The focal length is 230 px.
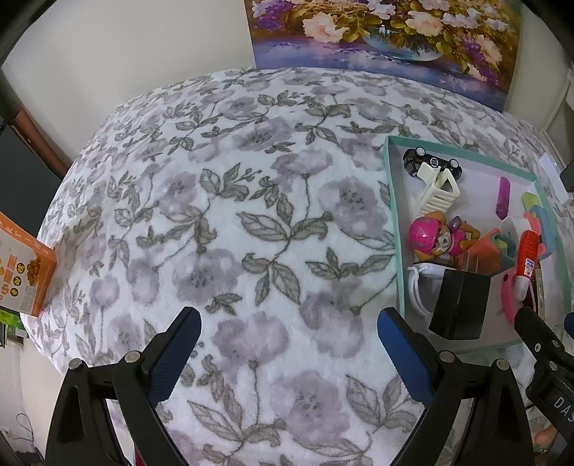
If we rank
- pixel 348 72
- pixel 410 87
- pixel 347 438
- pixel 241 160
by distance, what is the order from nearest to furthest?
pixel 347 438 → pixel 241 160 → pixel 410 87 → pixel 348 72

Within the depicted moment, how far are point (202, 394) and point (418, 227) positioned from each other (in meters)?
0.245

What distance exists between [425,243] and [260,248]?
0.152m

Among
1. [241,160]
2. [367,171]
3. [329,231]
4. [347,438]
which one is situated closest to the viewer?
[347,438]

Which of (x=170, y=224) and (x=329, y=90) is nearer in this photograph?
(x=170, y=224)

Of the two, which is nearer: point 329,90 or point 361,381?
point 361,381

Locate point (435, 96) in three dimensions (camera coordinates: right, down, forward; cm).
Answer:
(29.1, -27.6, 31.8)

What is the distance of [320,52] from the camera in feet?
1.173

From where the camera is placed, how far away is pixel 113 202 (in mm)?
286

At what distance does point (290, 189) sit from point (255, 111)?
17.9cm

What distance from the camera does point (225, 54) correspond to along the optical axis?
1.338ft

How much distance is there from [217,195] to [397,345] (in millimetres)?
236

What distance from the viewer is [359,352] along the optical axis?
0.166 meters

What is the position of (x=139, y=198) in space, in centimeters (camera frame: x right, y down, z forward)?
(-21.2, -5.2, 27.6)

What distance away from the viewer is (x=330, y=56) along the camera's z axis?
0.360m

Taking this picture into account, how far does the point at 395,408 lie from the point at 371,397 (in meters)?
0.028

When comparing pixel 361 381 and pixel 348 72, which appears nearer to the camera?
pixel 361 381

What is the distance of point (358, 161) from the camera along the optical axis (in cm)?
25.5

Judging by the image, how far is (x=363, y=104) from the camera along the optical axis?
0.306 meters

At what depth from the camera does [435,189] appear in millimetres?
167

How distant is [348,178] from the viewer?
24.5 cm

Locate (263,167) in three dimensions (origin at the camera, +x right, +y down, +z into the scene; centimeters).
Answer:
(-2.9, -7.9, 26.7)

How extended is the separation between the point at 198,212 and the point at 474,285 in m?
0.278
